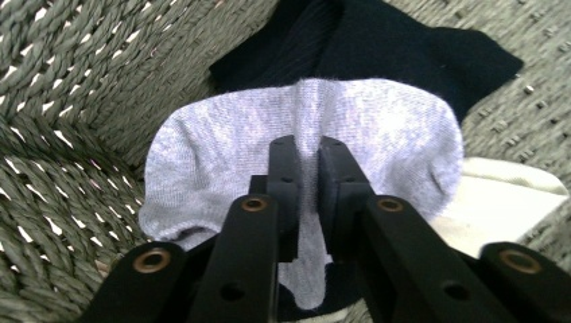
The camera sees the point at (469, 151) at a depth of 0.152 meters.
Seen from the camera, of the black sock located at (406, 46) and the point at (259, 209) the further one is the black sock located at (406, 46).
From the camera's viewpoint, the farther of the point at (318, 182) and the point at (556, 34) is the point at (556, 34).
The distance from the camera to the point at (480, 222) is 0.138 meters.
